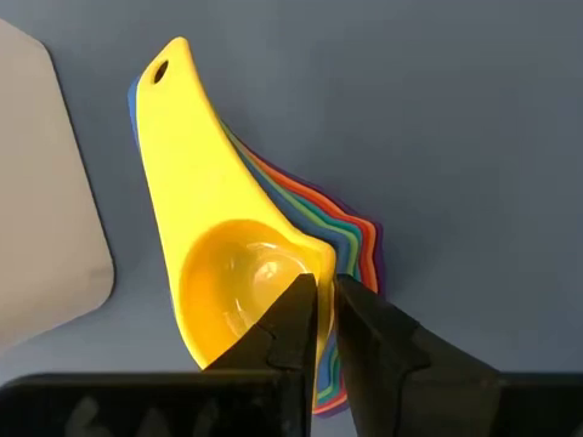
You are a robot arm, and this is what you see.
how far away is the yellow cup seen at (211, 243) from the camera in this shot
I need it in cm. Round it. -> That's 13 centimeters.
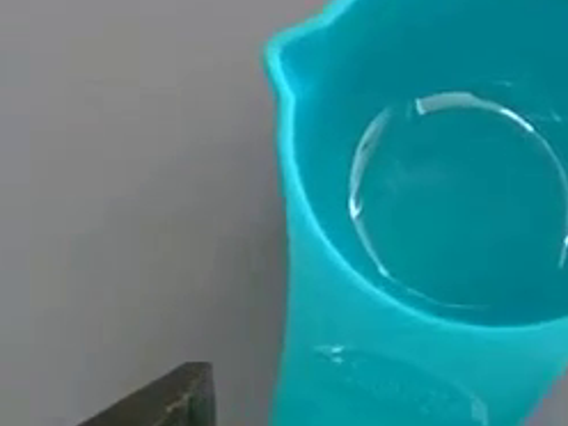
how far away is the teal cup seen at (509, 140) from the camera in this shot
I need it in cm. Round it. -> That's 15 centimeters.
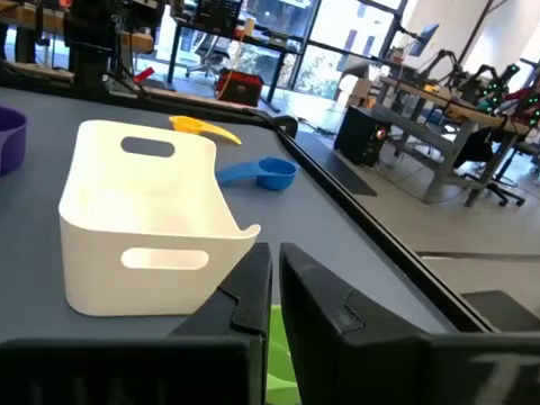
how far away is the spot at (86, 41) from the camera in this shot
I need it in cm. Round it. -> That's 59 centimeters.
